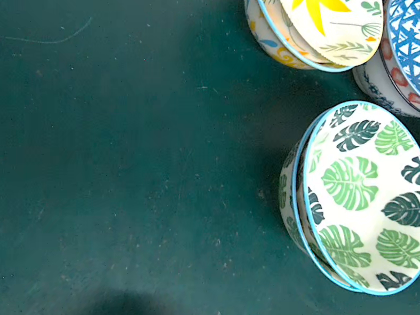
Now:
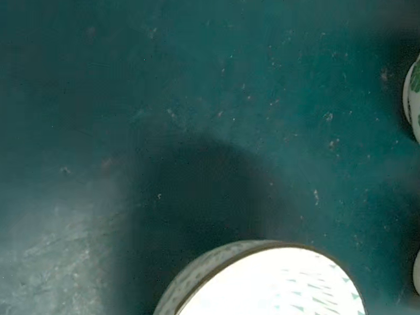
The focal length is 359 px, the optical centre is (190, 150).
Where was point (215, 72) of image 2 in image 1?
[103, 232]
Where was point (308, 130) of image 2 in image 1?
[200, 259]
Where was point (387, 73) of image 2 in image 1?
[263, 191]
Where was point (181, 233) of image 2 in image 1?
out of view
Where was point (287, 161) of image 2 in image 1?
[185, 292]
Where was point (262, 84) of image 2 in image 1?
[148, 230]
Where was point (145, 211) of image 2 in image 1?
out of view
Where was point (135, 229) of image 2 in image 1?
out of view
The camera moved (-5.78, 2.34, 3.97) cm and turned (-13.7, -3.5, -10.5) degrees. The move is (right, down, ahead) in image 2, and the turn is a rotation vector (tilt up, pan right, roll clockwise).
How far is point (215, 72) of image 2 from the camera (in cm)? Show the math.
Same point in image 1: (103, 232)
Lens distortion: small, but non-square pixels can throw off triangulation
Estimated depth ≈ 19.5 cm
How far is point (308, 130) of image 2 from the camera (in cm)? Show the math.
Same point in image 1: (200, 259)
Lens distortion: small, but non-square pixels can throw off triangulation
Estimated depth ≈ 22.1 cm
